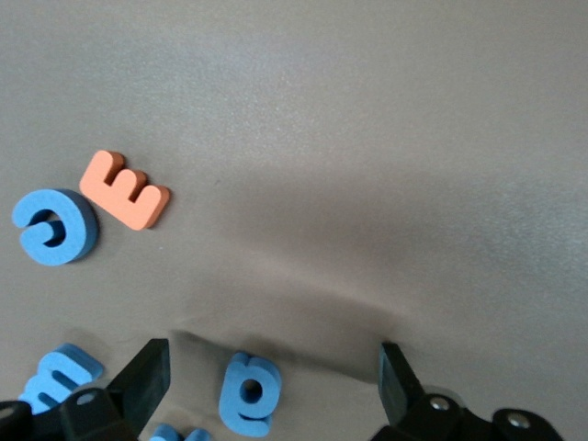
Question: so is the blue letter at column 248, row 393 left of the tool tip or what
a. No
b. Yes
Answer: b.

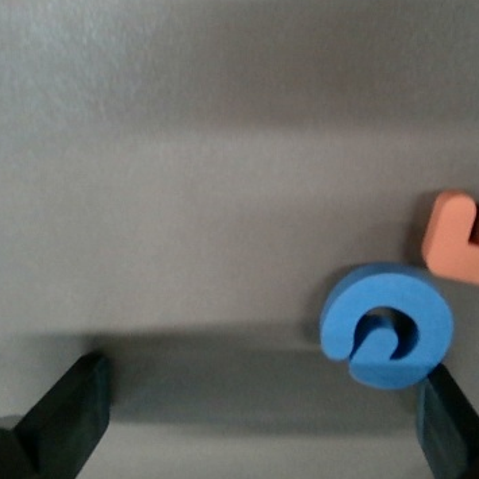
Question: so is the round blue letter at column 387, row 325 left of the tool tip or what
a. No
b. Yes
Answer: a.

